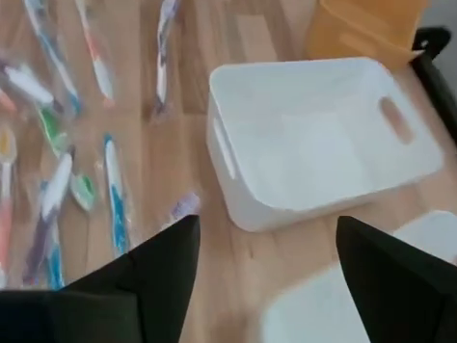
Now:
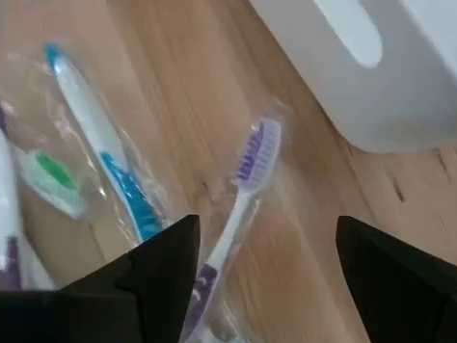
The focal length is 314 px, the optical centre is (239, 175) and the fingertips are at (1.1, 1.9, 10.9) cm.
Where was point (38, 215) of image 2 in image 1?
[66, 209]
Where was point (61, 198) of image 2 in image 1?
[84, 199]
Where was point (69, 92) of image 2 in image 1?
[108, 154]
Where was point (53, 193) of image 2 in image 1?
[82, 195]
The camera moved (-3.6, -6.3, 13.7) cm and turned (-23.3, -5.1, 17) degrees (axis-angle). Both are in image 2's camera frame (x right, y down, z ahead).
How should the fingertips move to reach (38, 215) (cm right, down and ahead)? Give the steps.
In image 1: (66, 209)
Lens distortion: small
Without the rotation = (66, 209) rotated by (23.3, 5.1, -17) degrees = (98, 126)
Disparity in y = 126 - 215 = -89 px
Pixels from centre = 126 - 175 = -49 px
Depth = (focal length * move down - pixels from centre * move ahead) / disparity = (314 * (-6.3) - (-49) * 13.7) / (-89) = (-1978.2 - (-671.3)) / (-89) = -1306.9 / (-89) = 14.7 cm
Right of the camera = (x - centre x) * depth / focal length = (38 - 239) * 14.7 / 314 = -9.4 cm
Down from the camera = (y - centre y) * depth / focal length = (215 - 175) * 14.7 / 314 = 1.9 cm
Offset = (right, down, depth) - fingertips = (-9.4, 1.9, 14.7) - (1.1, 1.9, 10.9) = (-10.5, 0.0, 3.8) cm
Between the fingers? no
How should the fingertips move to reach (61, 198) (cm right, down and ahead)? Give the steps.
In image 1: (84, 199)
Lens distortion: small
Without the rotation = (84, 199) rotated by (23.3, 5.1, -17) degrees = (109, 112)
Disparity in y = 112 - 198 = -86 px
Pixels from centre = 112 - 175 = -63 px
Depth = (focal length * move down - pixels from centre * move ahead) / disparity = (314 * (-6.3) - (-63) * 13.7) / (-86) = (-1978.2 - (-863.1)) / (-86) = -1115.1 / (-86) = 13.0 cm
Right of the camera = (x - centre x) * depth / focal length = (61 - 239) * 13.0 / 314 = -7.4 cm
Down from the camera = (y - centre y) * depth / focal length = (198 - 175) * 13.0 / 314 = 1.0 cm
Offset = (right, down, depth) - fingertips = (-7.4, 1.0, 13.0) - (1.1, 1.9, 10.9) = (-8.5, -0.9, 2.1) cm
Between the fingers? no
